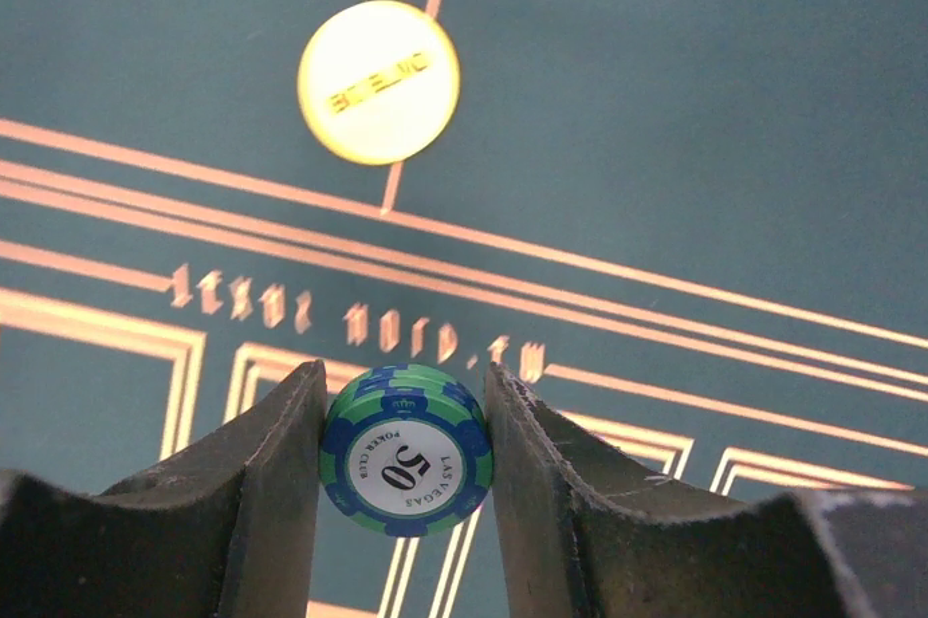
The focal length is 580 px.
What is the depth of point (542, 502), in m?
0.089
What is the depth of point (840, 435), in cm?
21.6
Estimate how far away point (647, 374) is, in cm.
20.9
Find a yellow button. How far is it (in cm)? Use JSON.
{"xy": [378, 69], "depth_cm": 18.0}
